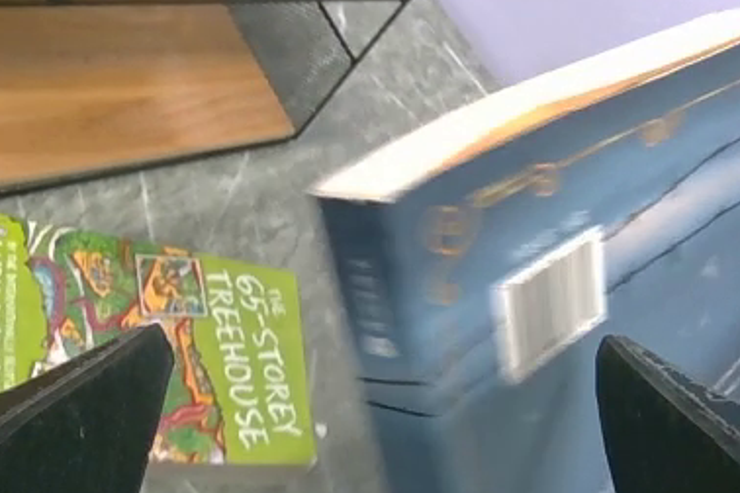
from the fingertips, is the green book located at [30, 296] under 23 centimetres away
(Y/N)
N.

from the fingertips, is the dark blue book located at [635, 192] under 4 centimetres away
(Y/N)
N.

